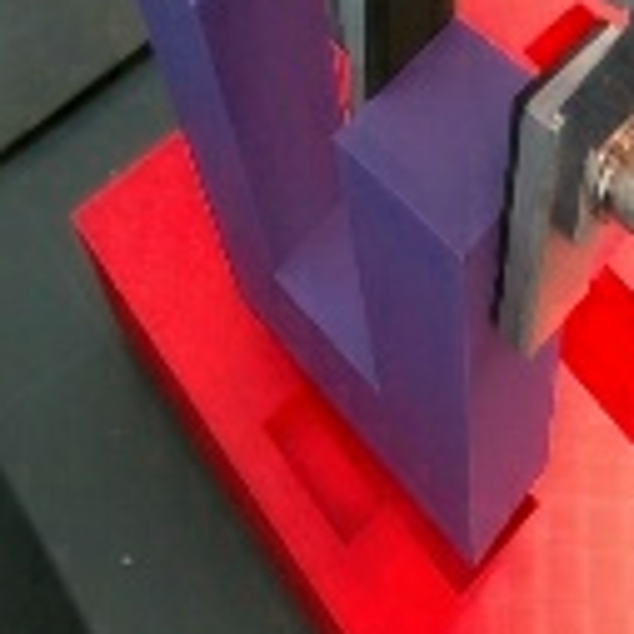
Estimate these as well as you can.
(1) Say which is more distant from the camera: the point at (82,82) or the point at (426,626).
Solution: point at (82,82)
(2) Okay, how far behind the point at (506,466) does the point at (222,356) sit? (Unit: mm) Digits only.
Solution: 81
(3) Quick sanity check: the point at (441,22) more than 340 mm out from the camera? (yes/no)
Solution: No.
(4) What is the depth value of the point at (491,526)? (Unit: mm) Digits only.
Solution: 192
